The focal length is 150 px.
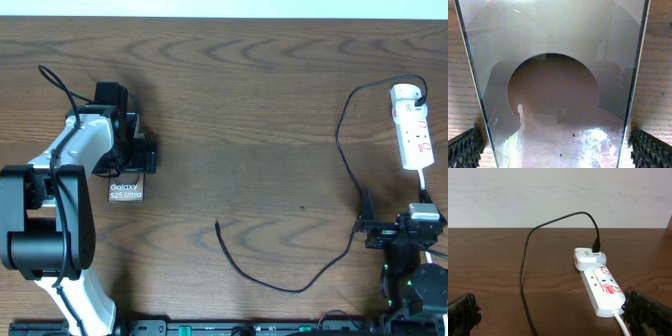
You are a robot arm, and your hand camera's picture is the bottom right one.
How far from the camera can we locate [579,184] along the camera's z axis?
544 millimetres

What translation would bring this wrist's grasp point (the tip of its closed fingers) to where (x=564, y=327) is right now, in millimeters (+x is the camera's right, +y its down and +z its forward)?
(15, 94, 162)

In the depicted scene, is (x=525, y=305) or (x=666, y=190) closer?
(x=525, y=305)

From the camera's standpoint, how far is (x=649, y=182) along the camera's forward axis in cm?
57.0

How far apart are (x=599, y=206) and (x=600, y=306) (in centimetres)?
42.9

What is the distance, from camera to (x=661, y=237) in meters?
0.605

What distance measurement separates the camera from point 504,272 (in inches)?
14.37

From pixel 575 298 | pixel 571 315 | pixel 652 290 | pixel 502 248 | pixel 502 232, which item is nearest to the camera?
pixel 571 315

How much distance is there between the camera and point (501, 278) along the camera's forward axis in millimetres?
345

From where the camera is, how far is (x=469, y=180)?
0.493 metres

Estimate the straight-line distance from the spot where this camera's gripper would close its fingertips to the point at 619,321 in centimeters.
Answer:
21.5

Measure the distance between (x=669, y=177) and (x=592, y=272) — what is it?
19.63 inches

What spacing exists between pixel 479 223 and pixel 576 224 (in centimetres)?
39.0

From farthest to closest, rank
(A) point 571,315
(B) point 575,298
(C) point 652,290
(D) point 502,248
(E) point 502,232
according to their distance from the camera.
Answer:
(E) point 502,232
(D) point 502,248
(C) point 652,290
(B) point 575,298
(A) point 571,315

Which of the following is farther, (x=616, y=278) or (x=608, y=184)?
(x=608, y=184)

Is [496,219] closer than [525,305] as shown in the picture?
No

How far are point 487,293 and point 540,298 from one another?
11.1 centimetres

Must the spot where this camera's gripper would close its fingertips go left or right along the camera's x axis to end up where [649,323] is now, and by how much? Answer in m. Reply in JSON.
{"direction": "right", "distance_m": 0.049}

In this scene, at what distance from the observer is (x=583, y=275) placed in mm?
355

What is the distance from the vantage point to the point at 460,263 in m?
0.382

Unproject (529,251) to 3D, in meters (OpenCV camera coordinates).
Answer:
(-0.093, -0.002, 0.452)

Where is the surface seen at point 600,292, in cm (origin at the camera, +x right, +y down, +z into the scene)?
(7.8, 7.9, 30.0)

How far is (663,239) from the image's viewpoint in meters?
0.586

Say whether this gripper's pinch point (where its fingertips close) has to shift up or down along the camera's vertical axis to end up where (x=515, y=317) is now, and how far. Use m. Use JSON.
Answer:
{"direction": "down", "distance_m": 0.082}

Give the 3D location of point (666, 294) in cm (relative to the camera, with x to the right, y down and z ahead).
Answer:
(23.3, 9.2, 34.8)

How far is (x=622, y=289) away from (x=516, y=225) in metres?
0.442

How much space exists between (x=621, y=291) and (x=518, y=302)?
20.8 cm
